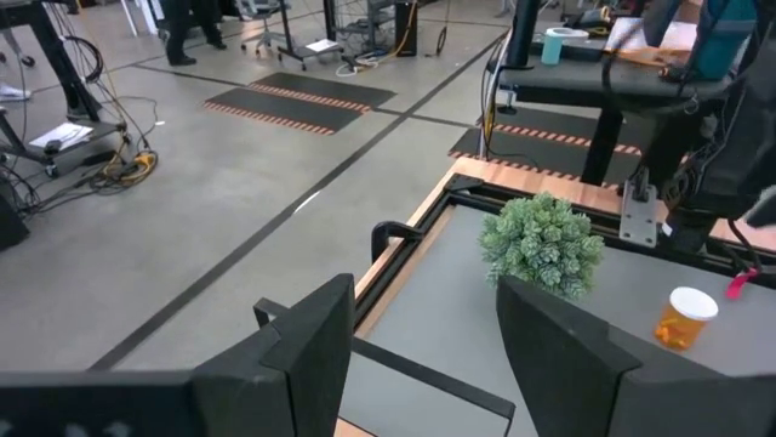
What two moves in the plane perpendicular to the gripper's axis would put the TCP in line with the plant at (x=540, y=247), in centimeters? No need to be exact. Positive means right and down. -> (16, 12)
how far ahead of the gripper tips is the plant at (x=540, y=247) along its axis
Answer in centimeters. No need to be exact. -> 31
